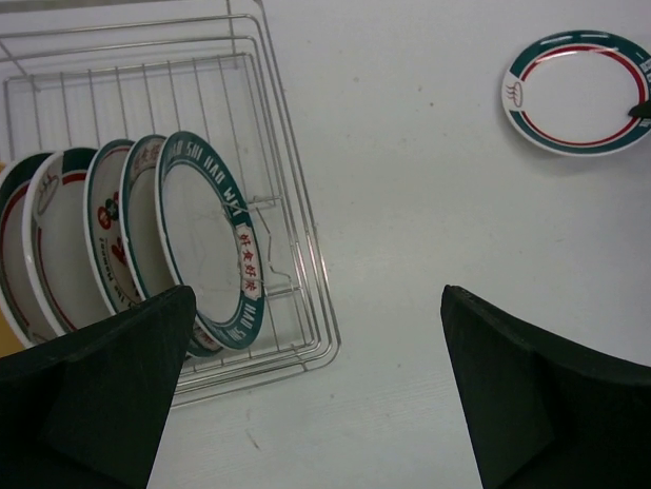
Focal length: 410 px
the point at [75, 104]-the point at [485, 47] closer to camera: point at [75, 104]
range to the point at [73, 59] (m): 0.500
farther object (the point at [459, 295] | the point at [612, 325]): point at [612, 325]
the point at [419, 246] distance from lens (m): 0.509
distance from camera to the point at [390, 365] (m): 0.474
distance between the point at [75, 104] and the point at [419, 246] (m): 0.446
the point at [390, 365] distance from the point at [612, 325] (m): 0.303
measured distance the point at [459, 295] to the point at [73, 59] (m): 0.561
